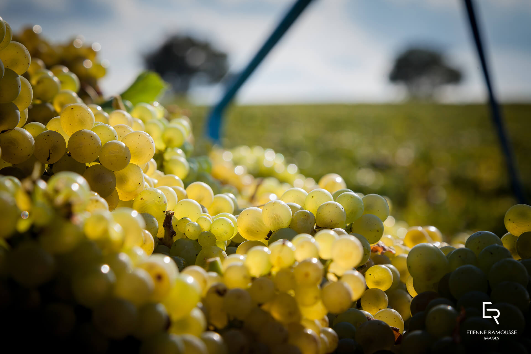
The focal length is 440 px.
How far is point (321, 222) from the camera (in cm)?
18.1
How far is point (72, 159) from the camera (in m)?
0.17
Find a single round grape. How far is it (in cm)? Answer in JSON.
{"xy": [427, 262], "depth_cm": 17.6}
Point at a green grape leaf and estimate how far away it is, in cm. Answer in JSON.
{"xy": [145, 88], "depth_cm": 26.9}
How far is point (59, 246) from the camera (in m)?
0.13
